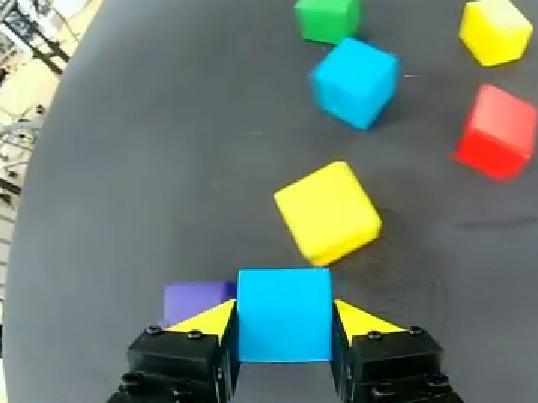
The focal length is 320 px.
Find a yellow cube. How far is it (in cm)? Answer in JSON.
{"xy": [329, 212], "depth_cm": 12.1}
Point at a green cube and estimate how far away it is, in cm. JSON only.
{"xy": [329, 11], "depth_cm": 16.1}
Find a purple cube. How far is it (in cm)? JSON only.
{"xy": [194, 296], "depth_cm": 12.0}
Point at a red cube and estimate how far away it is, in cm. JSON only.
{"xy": [496, 133], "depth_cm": 11.7}
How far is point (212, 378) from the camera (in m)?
0.065
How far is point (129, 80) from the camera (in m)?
0.219
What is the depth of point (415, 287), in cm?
13.2
